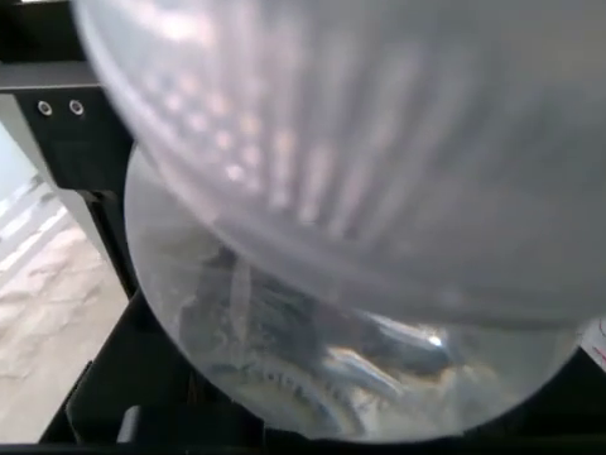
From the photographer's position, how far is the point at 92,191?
24.6 cm

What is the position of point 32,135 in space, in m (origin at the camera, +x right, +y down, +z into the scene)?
(-0.157, -0.053, 0.227)

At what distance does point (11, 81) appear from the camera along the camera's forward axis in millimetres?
200

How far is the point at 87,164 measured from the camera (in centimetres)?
23.3

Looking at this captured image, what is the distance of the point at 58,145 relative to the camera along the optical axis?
22.7 centimetres

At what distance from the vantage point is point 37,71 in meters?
0.202

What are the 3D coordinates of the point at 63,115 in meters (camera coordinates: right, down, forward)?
(-0.131, -0.061, 0.216)

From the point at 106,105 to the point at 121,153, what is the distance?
2.9cm

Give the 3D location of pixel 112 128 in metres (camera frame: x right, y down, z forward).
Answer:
(-0.105, -0.055, 0.220)

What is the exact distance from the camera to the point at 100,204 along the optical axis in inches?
10.35

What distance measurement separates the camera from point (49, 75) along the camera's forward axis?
201 millimetres

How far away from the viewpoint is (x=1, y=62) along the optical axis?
0.204 metres

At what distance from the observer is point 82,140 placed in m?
0.224
